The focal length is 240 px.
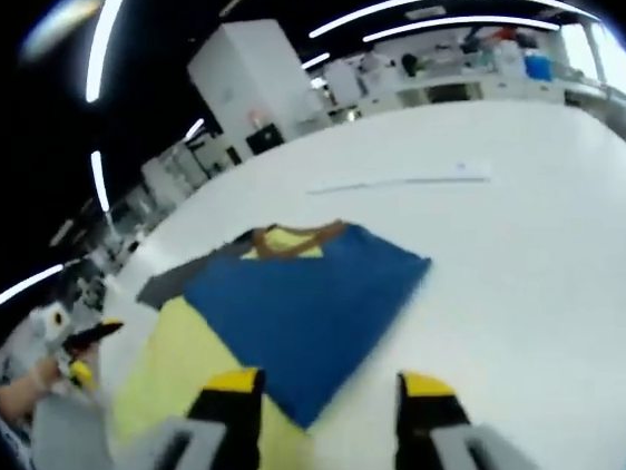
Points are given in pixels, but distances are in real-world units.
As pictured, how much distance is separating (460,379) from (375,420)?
0.053 metres

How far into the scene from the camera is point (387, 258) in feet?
0.626

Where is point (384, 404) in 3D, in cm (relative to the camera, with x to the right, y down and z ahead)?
(4.0, 9.5, 10.1)

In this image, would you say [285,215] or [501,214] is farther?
[285,215]

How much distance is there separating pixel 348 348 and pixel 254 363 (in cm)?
7.9

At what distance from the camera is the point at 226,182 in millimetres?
1116

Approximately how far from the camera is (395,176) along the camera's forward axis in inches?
12.44

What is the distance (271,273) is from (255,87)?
9.212 feet

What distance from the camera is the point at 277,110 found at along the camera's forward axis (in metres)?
2.484

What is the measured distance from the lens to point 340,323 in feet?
0.518

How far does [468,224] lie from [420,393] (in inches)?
6.62

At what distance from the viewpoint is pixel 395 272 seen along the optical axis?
0.174 m

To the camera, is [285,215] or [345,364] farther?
[285,215]

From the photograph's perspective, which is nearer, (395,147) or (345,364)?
(345,364)

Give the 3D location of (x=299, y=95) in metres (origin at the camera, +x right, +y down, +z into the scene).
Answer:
(-0.204, -1.865, 2.697)

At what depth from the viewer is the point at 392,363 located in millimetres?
121

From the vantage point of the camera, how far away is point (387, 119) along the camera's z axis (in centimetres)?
69.1

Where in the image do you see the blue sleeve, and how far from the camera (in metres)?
[303, 299], 0.197 metres
